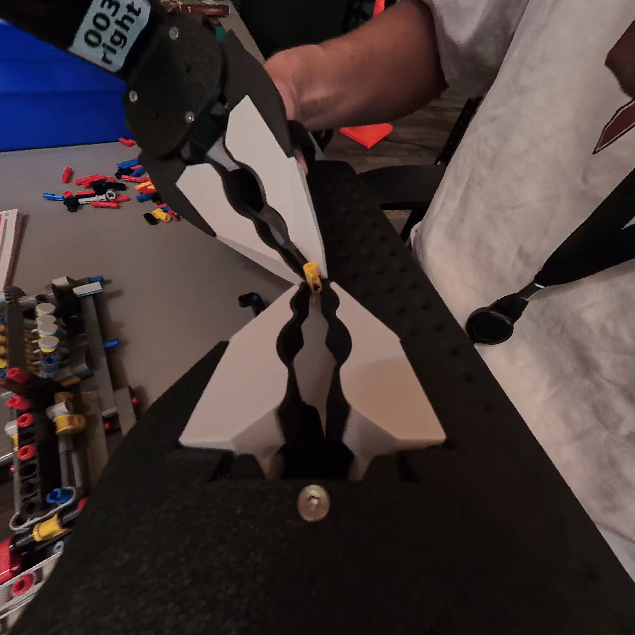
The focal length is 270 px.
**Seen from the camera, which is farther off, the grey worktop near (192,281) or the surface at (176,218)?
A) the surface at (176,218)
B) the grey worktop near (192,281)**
A

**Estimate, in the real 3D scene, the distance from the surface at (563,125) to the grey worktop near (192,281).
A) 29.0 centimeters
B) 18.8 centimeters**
A

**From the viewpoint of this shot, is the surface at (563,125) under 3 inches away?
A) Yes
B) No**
B

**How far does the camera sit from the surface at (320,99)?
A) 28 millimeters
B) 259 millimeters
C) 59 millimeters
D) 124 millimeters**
B

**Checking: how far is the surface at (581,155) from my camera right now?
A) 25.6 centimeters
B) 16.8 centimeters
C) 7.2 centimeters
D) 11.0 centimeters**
B

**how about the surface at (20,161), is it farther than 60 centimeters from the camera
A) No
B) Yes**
A

